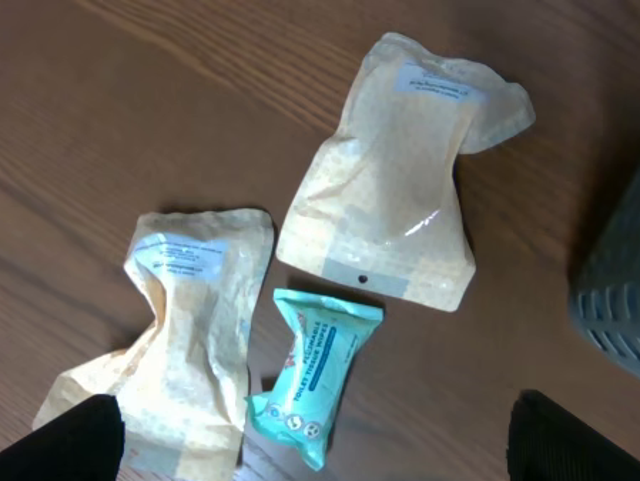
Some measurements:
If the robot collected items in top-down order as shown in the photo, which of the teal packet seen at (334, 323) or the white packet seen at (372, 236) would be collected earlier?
The white packet.
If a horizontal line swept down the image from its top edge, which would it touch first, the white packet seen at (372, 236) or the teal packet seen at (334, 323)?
The white packet.
